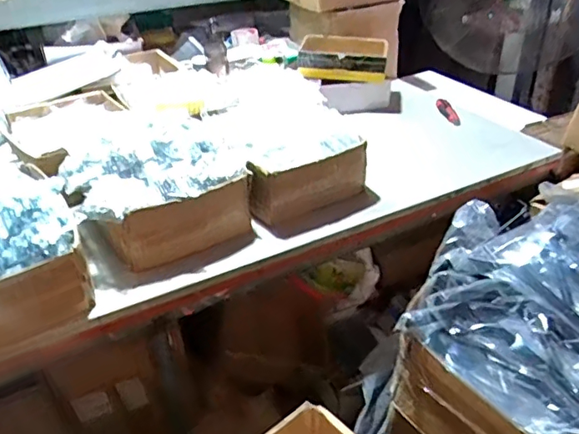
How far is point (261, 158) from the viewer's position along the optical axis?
105.5 cm

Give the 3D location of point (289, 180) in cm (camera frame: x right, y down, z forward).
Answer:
(-0.1, -7.3, 107.8)

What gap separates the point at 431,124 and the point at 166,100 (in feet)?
2.477

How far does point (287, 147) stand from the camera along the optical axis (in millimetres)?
1098

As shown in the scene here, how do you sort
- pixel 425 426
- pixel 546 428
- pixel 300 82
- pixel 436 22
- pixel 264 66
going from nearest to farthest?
1. pixel 546 428
2. pixel 425 426
3. pixel 300 82
4. pixel 264 66
5. pixel 436 22

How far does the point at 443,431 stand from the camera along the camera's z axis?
0.850 meters

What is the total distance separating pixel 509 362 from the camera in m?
0.816

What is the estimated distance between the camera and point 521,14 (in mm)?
2021

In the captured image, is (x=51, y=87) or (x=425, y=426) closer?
(x=425, y=426)

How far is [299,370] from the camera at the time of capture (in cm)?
141.0

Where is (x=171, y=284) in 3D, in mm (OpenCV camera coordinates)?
(-205, 117, 934)

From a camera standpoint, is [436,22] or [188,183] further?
[436,22]

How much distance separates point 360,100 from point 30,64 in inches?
40.93

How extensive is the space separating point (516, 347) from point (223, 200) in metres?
0.554

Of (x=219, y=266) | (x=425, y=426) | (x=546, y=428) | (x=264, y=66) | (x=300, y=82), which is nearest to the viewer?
(x=546, y=428)

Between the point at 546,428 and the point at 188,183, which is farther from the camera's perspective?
the point at 188,183

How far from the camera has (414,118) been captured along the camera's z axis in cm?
158.6

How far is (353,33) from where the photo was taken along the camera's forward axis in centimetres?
159.5

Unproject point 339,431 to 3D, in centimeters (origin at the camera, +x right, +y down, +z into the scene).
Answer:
(5.7, 24.5, 61.3)

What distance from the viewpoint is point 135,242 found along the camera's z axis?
92.5 cm

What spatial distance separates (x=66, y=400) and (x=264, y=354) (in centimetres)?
47.9

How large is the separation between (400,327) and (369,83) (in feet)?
2.668

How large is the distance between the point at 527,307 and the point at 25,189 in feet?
2.732
